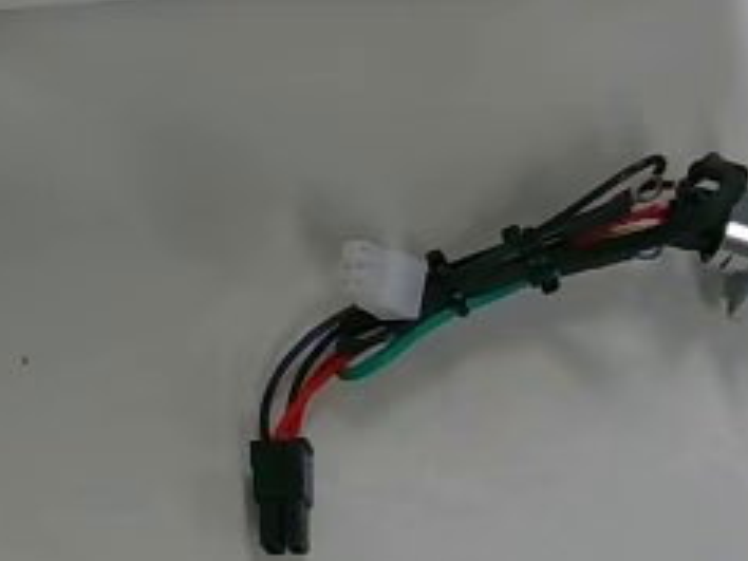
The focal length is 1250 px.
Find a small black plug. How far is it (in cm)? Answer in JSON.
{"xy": [283, 480], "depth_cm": 29.7}
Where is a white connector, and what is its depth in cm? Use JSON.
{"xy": [381, 283], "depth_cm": 29.5}
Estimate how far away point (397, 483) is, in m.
0.307
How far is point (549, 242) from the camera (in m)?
0.307
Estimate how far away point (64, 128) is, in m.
0.355
